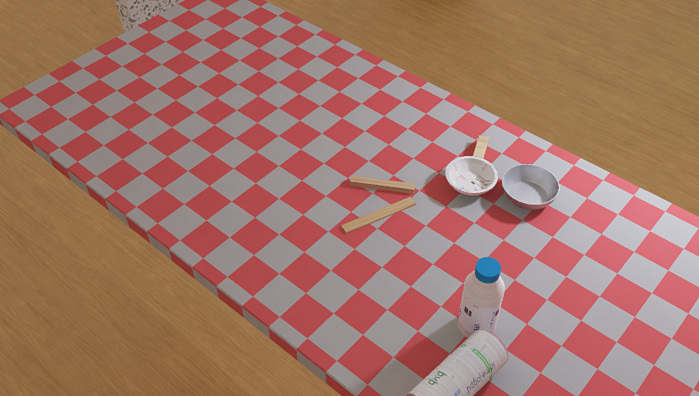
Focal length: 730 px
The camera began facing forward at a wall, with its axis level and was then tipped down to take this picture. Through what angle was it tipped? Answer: 47°
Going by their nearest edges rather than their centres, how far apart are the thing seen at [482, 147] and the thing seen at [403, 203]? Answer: 0.127 metres
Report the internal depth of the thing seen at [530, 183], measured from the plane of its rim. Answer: 0.025 metres
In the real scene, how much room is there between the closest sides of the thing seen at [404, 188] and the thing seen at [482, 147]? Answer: 0.108 metres
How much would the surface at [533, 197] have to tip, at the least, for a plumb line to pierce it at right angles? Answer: 0°
